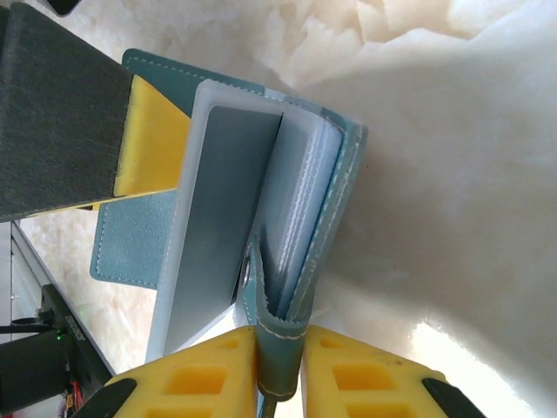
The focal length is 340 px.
The spot at pixel 543,52 — depth?
Options: 5cm | 9cm
=> 9cm
Give me the depth of the spot at pixel 410,327.
Options: 81cm | 11cm | 22cm | 42cm
=> 11cm
What's the depth of the spot at pixel 101,92 in this frame?
Options: 9cm | 14cm
=> 9cm
hey which is further back, the spot at pixel 386,77 or the spot at pixel 78,61
Options: the spot at pixel 386,77 | the spot at pixel 78,61
=> the spot at pixel 386,77
The spot at pixel 395,72 — depth?
Options: 7cm | 11cm
=> 11cm
What's the distance to the spot at pixel 379,76 from the camera position?
Options: 8cm | 12cm
=> 12cm
In three-dimensional space, how far apart are the spot at pixel 78,61 and the spot at pixel 543,52?
Options: 8cm | 12cm
=> 12cm
